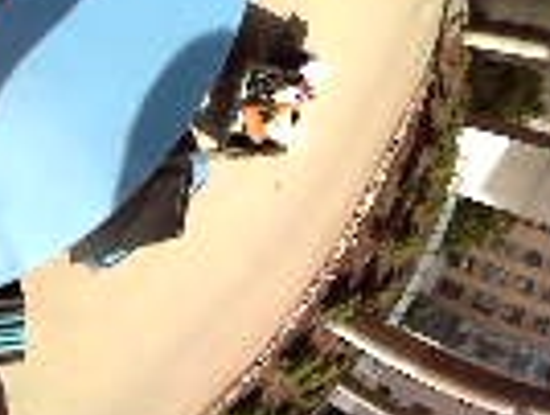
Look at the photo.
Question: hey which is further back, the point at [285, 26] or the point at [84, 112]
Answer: the point at [285, 26]

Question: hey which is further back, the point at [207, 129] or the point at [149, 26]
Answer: the point at [207, 129]

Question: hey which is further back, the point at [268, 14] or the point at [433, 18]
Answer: the point at [433, 18]

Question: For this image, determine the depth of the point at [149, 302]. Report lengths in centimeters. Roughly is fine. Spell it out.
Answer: one hundred eighty centimetres

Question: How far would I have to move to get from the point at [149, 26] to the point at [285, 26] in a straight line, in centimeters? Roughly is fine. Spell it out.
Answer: one hundred fifty-one centimetres

